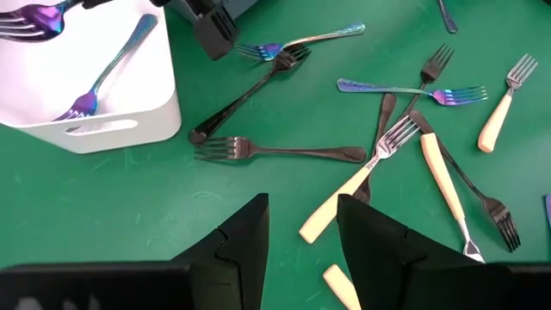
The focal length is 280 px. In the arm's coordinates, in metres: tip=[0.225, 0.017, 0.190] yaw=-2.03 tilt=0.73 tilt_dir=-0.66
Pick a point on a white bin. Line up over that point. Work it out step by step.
White bin: pixel (86, 103)
Where the gripper would land: (256, 242)
Error right in the picture ≈ -0.182 m
Error up in the picture ≈ 0.133 m
Picture right, in the arm's axes = (cos(yaw), sin(yaw)) = (cos(-2.03), sin(-2.03)) = (-0.443, -0.896)
Picture up, in the arm's axes = (-sin(yaw), cos(yaw)) = (0.896, -0.443)
Move = error right * picture right + error up * picture up = -0.182 * (-0.443, -0.896) + 0.133 * (0.896, -0.443) = (0.200, 0.104) m
Goal = tip + move = (0.225, 0.017) + (0.200, 0.104) = (0.425, 0.121) m
Distance to move = sqrt(0.200^2 + 0.104^2) = 0.225 m
Already lined up (within 0.02 m)? 0.225 >= 0.02, so no
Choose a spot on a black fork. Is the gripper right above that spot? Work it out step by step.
Black fork: pixel (275, 151)
Where the gripper would land: (256, 242)
Error right in the picture ≈ 0.020 m
Error up in the picture ≈ 0.102 m
Picture right, in the arm's axes = (cos(yaw), sin(yaw)) = (cos(-2.03), sin(-2.03)) = (-0.443, -0.896)
Picture up, in the arm's axes = (-sin(yaw), cos(yaw)) = (0.896, -0.443)
Move = error right * picture right + error up * picture up = 0.020 * (-0.443, -0.896) + 0.102 * (0.896, -0.443) = (0.083, -0.063) m
Goal = tip + move = (0.225, 0.017) + (0.083, -0.063) = (0.308, -0.046) m
Distance to move = sqrt(0.083^2 + (-0.063)^2) = 0.104 m
Lined up (within 0.02 m)? 0.104 >= 0.02, so no
